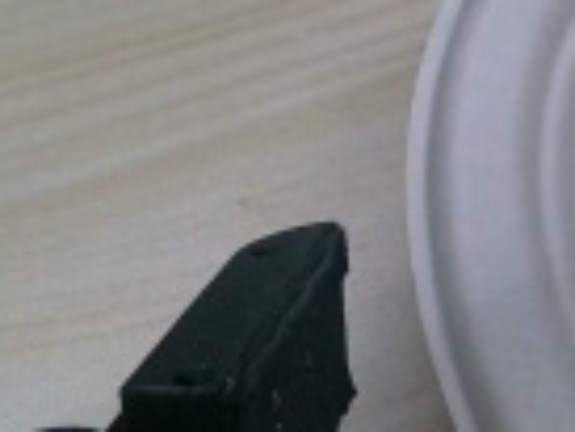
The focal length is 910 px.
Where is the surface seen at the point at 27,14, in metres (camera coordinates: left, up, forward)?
(0.048, 0.039, 0.196)

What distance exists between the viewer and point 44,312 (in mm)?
158

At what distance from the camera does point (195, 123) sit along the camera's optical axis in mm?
177

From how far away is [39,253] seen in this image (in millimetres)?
165

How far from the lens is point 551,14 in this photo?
0.411ft

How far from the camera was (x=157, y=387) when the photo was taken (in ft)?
0.24

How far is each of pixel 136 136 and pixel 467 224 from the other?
0.291 feet

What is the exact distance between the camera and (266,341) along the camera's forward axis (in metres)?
0.08

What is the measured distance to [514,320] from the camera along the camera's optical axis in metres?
0.10

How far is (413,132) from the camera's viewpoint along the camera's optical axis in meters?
0.11

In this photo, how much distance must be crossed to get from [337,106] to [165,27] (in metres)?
0.04

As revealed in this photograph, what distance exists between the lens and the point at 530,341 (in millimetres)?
95

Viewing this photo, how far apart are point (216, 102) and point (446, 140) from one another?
0.08m

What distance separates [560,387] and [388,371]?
0.177 ft

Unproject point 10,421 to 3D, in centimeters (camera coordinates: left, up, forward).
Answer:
(4.0, -3.1, 14.9)

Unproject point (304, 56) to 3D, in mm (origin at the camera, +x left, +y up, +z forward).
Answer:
(-4, 31, 183)

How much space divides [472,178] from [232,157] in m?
0.07
